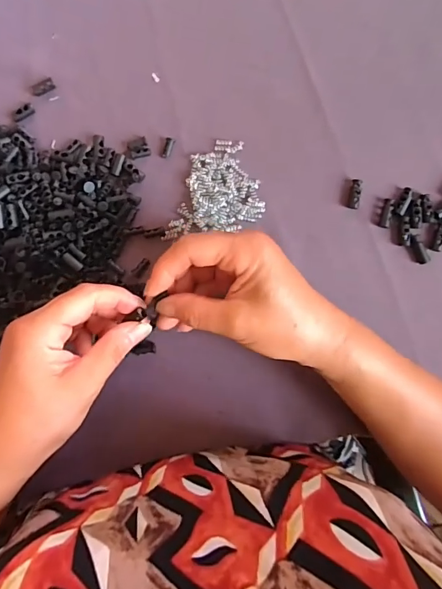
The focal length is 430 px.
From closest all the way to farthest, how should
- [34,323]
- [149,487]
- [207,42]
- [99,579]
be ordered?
[99,579] < [34,323] < [149,487] < [207,42]

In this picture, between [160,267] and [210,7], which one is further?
[210,7]

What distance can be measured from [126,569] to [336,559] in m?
0.107

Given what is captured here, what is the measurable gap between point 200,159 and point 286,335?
0.532 ft

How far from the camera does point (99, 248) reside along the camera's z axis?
0.334 m

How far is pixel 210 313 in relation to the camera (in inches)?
10.78

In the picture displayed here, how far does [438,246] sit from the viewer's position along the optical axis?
0.356 metres

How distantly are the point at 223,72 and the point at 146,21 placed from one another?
79 millimetres

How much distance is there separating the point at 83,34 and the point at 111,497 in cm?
35.9

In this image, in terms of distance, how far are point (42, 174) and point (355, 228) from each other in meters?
0.260

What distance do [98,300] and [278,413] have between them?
0.594 feet

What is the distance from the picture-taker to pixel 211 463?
0.320 meters

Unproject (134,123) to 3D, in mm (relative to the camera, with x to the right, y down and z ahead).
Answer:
(-72, -145, 340)

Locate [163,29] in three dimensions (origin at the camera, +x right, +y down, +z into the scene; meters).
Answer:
(-0.049, -0.229, 0.337)

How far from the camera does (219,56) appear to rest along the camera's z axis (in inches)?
13.54

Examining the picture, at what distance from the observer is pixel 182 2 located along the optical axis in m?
0.338

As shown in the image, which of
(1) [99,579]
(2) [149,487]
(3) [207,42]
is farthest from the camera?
(3) [207,42]

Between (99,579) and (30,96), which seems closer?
(99,579)

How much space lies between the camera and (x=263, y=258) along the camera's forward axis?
265 mm

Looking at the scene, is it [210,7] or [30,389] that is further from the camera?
[210,7]

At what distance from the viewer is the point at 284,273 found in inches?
10.84

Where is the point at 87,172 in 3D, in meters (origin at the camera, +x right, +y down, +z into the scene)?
(-0.106, -0.100, 0.327)

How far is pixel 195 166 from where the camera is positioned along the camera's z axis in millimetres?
339
